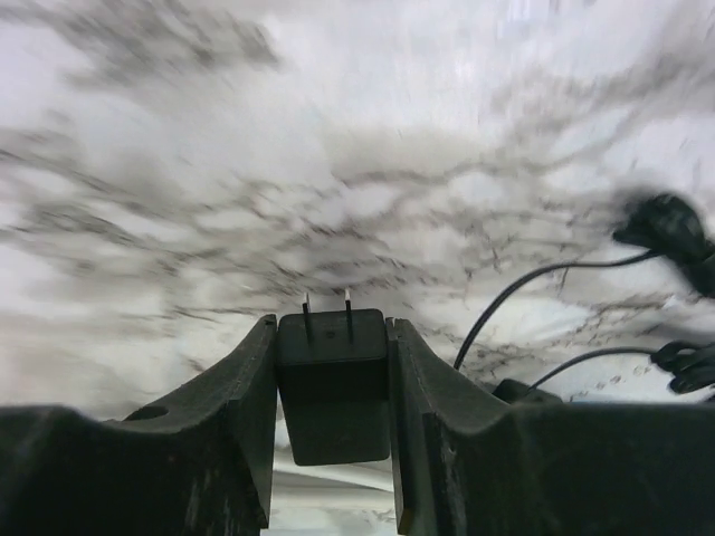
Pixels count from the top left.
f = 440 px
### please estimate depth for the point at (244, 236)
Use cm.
about 17.3 centimeters

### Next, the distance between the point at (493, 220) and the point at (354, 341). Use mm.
about 79 millimeters

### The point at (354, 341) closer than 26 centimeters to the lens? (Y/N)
Y

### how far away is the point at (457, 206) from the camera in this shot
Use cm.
about 17.0 centimeters

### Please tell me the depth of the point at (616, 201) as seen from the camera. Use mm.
about 170 millimeters

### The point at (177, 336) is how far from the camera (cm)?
about 19.3 centimeters

